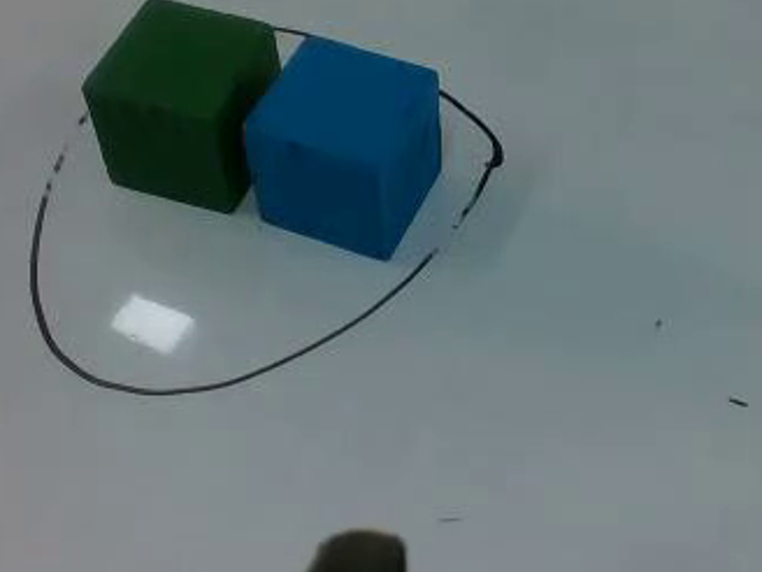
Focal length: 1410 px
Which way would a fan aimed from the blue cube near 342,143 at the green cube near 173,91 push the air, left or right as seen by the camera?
Left.

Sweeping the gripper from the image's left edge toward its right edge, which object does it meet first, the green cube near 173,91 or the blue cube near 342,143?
The green cube.

